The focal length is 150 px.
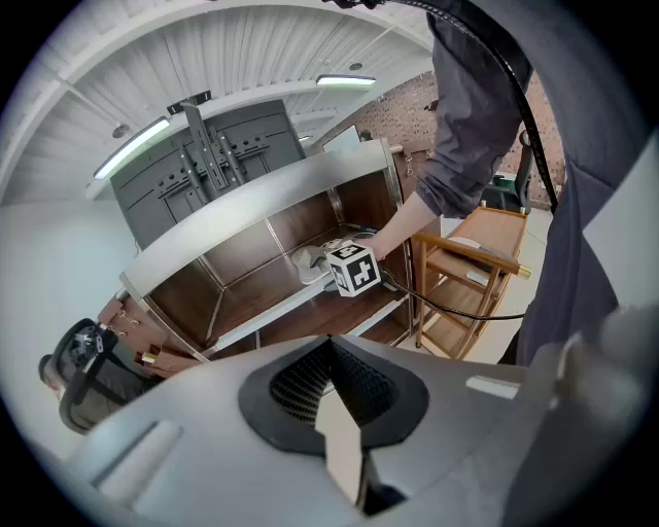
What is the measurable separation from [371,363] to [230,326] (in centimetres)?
51.2

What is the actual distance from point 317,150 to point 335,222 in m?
5.02

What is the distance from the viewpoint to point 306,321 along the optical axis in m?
0.75

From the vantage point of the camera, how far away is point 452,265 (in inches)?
18.21

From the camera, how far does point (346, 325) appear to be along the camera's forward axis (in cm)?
64.2

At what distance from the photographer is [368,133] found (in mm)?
2399

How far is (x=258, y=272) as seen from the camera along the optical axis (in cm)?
70.5

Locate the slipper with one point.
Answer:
(308, 264)

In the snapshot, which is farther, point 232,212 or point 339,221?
point 339,221

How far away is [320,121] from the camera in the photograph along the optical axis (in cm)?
367.4

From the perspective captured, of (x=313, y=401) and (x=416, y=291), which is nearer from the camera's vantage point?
(x=313, y=401)

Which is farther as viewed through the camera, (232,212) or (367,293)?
(367,293)

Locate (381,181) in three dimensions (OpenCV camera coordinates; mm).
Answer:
(157, -244, 426)

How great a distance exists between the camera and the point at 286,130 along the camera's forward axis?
0.80 m

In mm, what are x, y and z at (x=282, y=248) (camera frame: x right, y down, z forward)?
(-234, -68, 759)

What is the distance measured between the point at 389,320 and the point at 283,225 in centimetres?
80.0

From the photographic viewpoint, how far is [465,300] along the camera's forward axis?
521 mm

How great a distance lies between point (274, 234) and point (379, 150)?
1.860 ft
